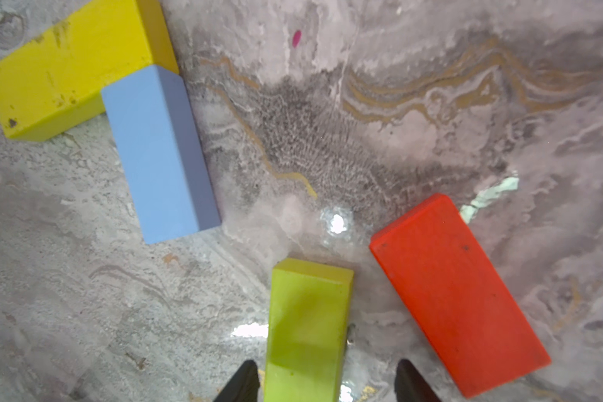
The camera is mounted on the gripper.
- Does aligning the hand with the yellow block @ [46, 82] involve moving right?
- no
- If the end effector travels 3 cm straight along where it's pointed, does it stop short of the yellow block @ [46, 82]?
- yes
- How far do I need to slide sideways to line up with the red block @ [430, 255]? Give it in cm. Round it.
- right by 3 cm
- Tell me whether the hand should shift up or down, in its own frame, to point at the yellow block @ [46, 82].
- up
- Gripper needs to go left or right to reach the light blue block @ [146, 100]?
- left
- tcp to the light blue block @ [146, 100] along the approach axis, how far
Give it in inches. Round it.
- about 2 in
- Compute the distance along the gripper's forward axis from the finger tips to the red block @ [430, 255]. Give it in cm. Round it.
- about 1 cm
